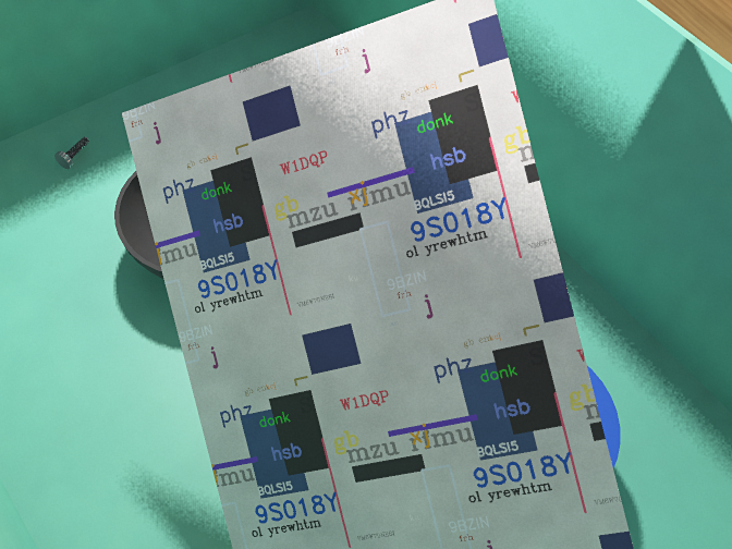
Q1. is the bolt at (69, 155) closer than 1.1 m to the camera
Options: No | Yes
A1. Yes

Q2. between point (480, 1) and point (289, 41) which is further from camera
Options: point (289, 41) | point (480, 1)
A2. point (289, 41)

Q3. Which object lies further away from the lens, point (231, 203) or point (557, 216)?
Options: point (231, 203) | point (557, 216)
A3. point (557, 216)

